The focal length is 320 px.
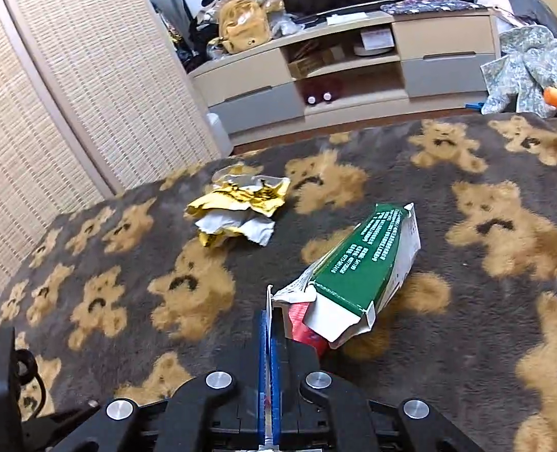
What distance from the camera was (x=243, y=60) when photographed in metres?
1.317

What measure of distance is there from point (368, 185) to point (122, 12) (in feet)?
3.091

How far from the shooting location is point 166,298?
0.301 m

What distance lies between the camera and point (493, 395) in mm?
135

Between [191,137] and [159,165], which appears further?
[191,137]

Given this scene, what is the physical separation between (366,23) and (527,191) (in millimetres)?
1207

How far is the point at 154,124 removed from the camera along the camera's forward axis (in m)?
0.893

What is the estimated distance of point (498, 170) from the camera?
276mm

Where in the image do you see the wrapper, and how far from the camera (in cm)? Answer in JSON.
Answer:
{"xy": [240, 209], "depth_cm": 30.7}

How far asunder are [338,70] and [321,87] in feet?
0.468

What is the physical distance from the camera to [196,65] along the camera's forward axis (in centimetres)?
157.7

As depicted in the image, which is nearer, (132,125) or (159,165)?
(132,125)

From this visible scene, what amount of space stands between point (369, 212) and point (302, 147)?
19.1cm

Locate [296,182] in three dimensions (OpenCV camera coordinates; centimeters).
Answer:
(2.3, -5.3, 38.2)

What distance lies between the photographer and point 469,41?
0.994 metres

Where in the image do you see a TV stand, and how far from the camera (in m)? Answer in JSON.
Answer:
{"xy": [344, 58], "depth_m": 1.331}

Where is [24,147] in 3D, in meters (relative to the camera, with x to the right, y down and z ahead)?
(-0.630, -0.210, 0.581)

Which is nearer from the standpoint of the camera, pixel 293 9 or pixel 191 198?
pixel 191 198

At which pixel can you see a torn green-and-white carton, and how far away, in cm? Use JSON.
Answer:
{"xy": [361, 273], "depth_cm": 13.9}

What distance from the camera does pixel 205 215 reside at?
30.6 centimetres
